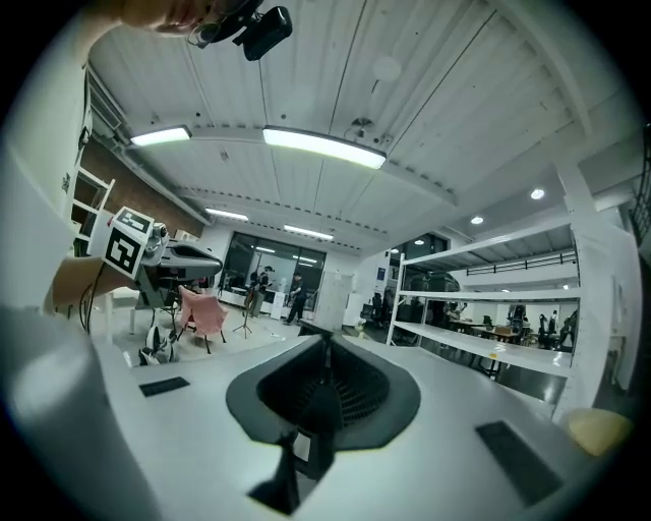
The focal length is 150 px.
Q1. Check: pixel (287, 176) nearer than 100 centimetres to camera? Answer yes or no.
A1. No.

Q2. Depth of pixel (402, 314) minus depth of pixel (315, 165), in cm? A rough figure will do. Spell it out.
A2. Two hundred ninety-six centimetres.

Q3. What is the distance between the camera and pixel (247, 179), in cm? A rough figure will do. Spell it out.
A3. Two hundred forty-nine centimetres.

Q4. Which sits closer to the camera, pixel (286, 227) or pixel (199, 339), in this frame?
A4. Pixel (199, 339).

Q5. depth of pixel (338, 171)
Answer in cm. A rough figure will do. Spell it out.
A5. One hundred ninety-nine centimetres.

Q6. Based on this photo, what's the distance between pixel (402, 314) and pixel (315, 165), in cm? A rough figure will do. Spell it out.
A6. Five hundred twenty-one centimetres.

